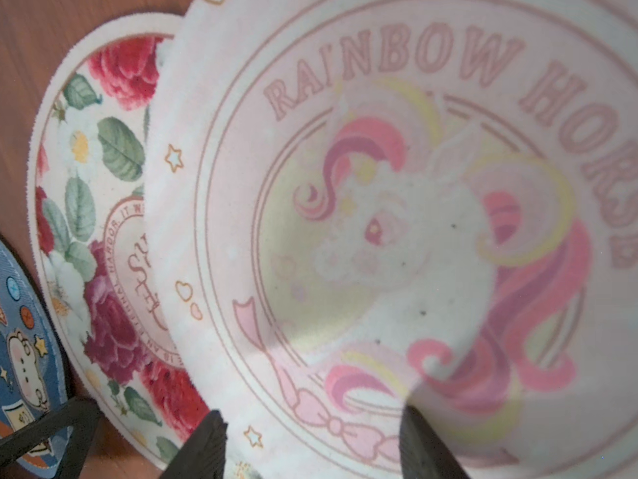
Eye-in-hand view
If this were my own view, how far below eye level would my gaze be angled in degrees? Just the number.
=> 61
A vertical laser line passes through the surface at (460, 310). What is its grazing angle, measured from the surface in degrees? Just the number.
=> 89
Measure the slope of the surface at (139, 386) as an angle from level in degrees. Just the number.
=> 1
